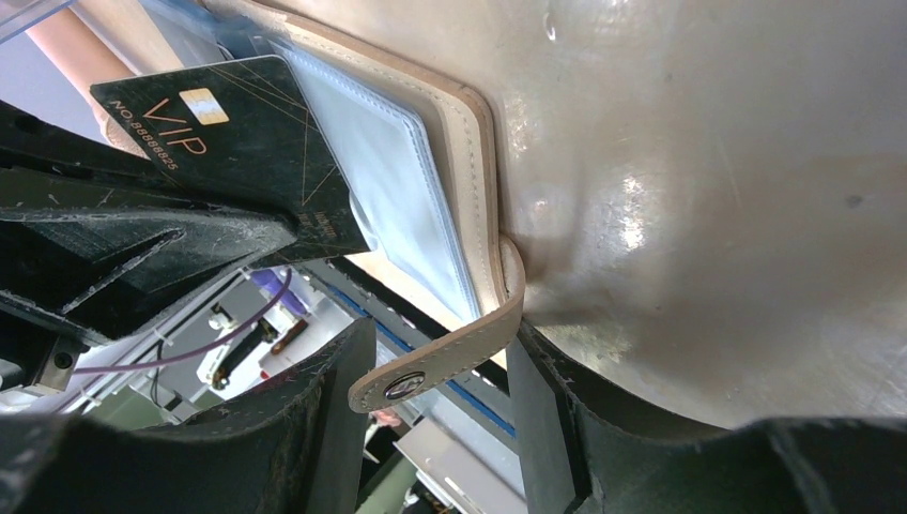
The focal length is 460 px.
Are my fingertips within 15cm of the black VIP credit card at pixel x=218, y=120?
a) No
b) Yes
b) Yes
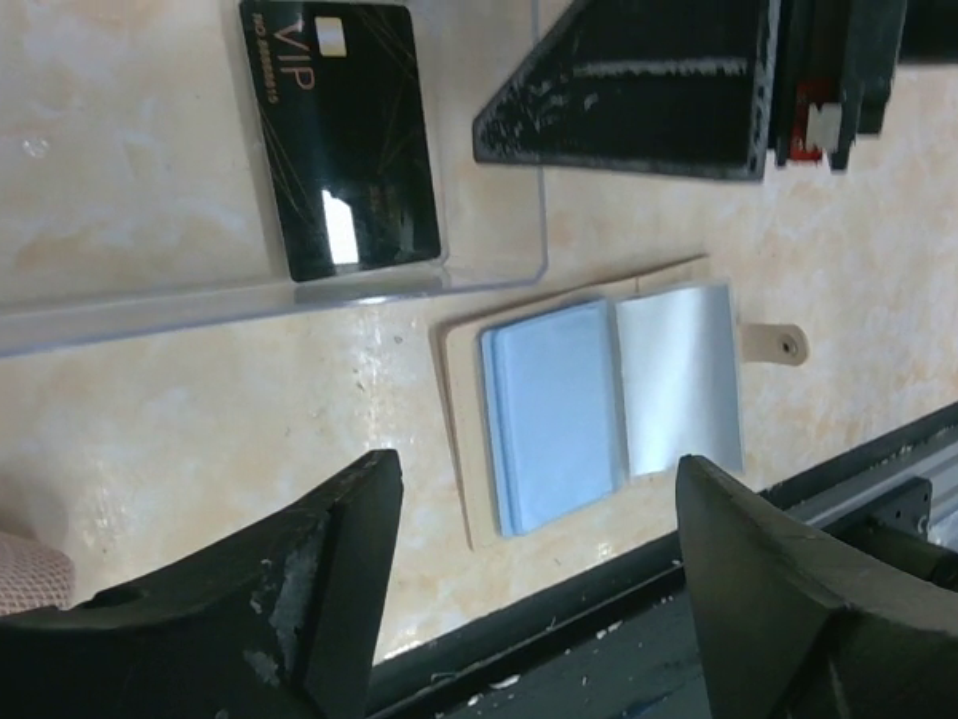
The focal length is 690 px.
Are my fingertips within 7cm of the black credit card at pixel x=331, y=48?
a) Yes
b) No
b) No
